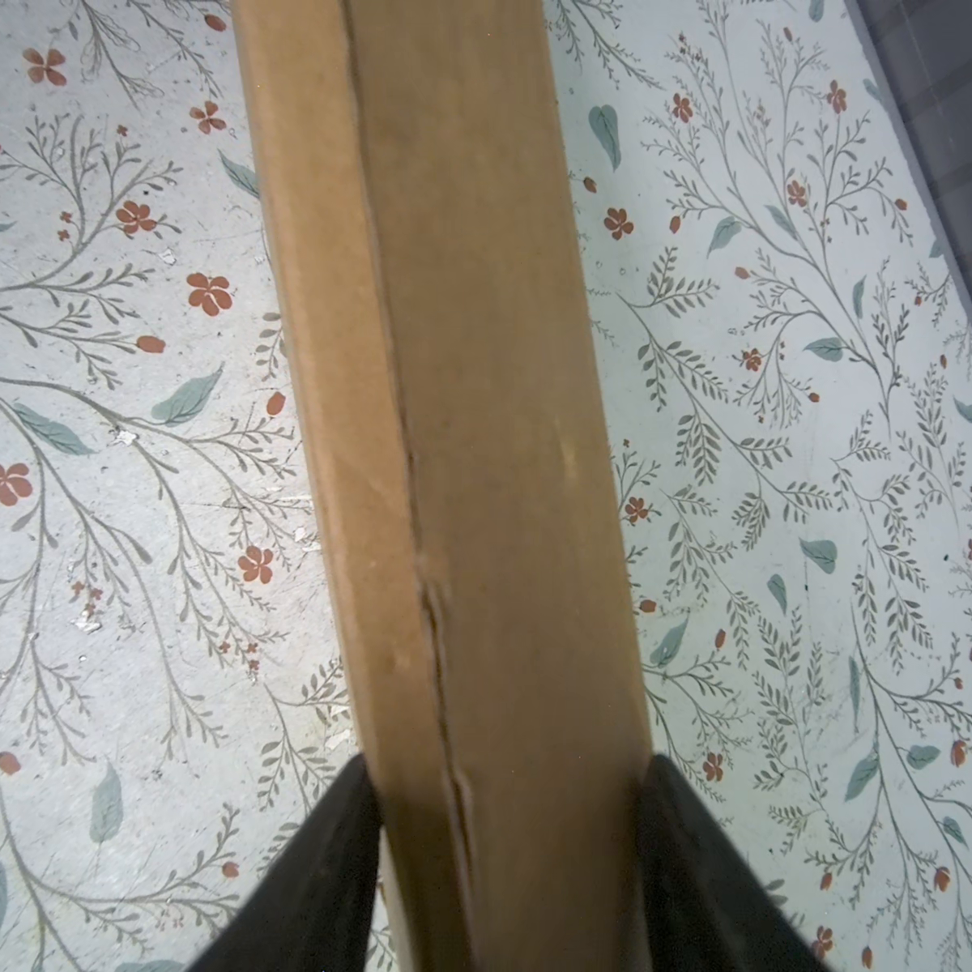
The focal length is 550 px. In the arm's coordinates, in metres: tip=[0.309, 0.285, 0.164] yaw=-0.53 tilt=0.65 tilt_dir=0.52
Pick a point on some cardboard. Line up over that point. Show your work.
Cardboard: at (402, 99)
Spot straight below the gripper: (505, 784)
Gap right in the picture ≈ -0.023 m
Gap up in the picture ≈ 0.094 m
Picture right, in the arm's axes = (cos(yaw), sin(yaw)) = (cos(-0.53), sin(-0.53)) = (0.863, -0.506)
Picture up, in the arm's axes = (-sin(yaw), cos(yaw)) = (0.506, 0.863)
Move = gap right × picture right + gap up × picture up = -0.023 × (0.863, -0.506) + 0.094 × (0.506, 0.863) = (0.028, 0.093) m
New position = tip + move = (0.309, 0.285) + (0.028, 0.093) = (0.337, 0.378) m
Distance to move = √(0.028² + 0.093²) = 0.097 m
Lined up before moving (within 0.02 m)? 0.097 ≥ 0.02, so no
